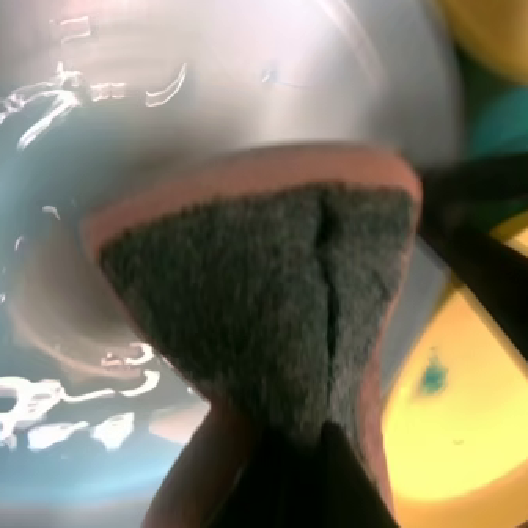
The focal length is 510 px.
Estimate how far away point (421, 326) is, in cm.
18.9
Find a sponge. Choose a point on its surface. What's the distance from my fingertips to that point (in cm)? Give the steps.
Where the fingertips would meet: pixel (297, 446), depth ≈ 9.5 cm
Sponge: pixel (253, 255), depth ≈ 8.7 cm
Ahead = object depth - fingertip depth = 8.7 - 9.5 = -0.8 cm
Right of the fingertips ≈ -0.7 cm
Down from the fingertips ≈ -3.5 cm
Total distance = √(ahead² + right² + down²) = √((-0.8)² + (-0.7)² + (-3.5)²) = 3.7 cm
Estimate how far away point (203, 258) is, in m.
0.088
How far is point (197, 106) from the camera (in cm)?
12.3
